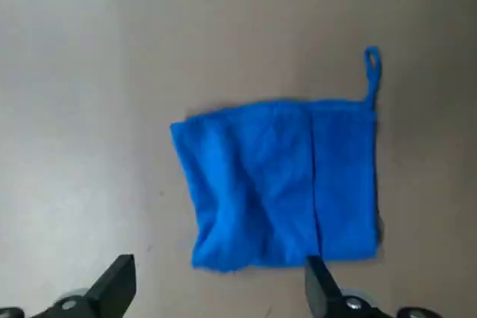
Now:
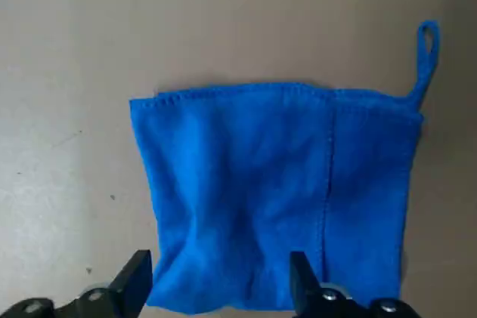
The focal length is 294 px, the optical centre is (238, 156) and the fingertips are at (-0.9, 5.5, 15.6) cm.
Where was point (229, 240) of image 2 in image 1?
[246, 216]
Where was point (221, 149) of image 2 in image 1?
[234, 152]
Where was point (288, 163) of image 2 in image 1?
[283, 158]
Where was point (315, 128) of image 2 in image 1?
[298, 131]
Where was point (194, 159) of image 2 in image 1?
[217, 161]
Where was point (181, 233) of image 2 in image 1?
[212, 215]
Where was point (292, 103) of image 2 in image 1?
[280, 115]
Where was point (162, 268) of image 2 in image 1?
[201, 240]
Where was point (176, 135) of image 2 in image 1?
[203, 145]
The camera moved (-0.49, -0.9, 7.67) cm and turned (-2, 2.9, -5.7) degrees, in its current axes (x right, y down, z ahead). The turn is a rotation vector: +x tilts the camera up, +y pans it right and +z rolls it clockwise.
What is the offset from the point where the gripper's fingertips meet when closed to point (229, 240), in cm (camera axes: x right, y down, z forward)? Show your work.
Same point in image 1: (246, 216)
Lens distortion: small
With the camera's turn undone = (246, 216) rotated by (2, -2.9, 5.7) degrees = (226, 205)
Disparity in y = 205 - 240 = -35 px
Pixels from centre = 205 - 156 = 49 px
Depth = (focal length * move down - pixels from centre * move ahead) / disparity = (294 * (-0.9) - 49 * 7.67) / (-35) = (-264.6 - 375.83) / (-35) = -640.43 / (-35) = 18.3 cm
Right of the camera = (x - centre x) * depth / focal length = (229 - 238) * 18.3 / 294 = -0.6 cm
Down from the camera = (y - centre y) * depth / focal length = (240 - 156) * 18.3 / 294 = 5.2 cm
Offset = (right, down, depth) - fingertips = (-0.6, 5.2, 18.3) - (-0.9, 5.5, 15.6) = (0.3, -0.3, 2.7) cm
Would closing now pinch that exact spot? no
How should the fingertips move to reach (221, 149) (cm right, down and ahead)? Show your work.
Same point in image 1: (234, 152)
Lens distortion: small
With the camera's turn undone = (234, 152) rotated by (2, -2.9, 5.7) degrees = (220, 141)
Disparity in y = 141 - 149 = -8 px, too small to triangulate
Depth by eye ~ 17.4 cm
Right of the camera = (x - centre x) * depth / focal length = (221 - 238) * 17.4 / 294 = -1.0 cm
Down from the camera = (y - centre y) * depth / focal length = (149 - 156) * 17.4 / 294 = -0.4 cm
Offset = (right, down, depth) - fingertips = (-1.0, -0.4, 17.4) - (-0.9, 5.5, 15.6) = (-0.1, -5.9, 1.8) cm
Would closing now pinch that exact spot? no
